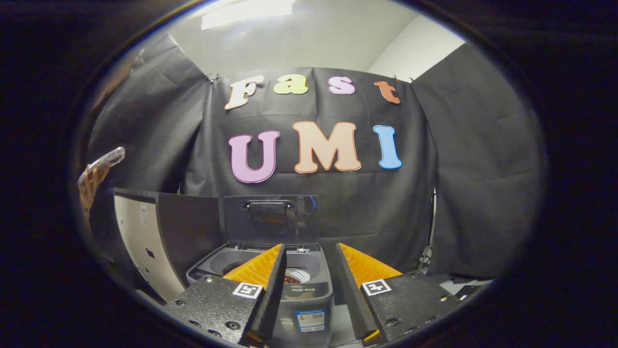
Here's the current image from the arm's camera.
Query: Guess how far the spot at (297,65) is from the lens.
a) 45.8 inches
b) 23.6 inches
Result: a)
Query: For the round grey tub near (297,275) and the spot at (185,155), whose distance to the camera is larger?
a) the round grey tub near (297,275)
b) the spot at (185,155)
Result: b)
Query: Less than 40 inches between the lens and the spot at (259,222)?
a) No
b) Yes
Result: b)
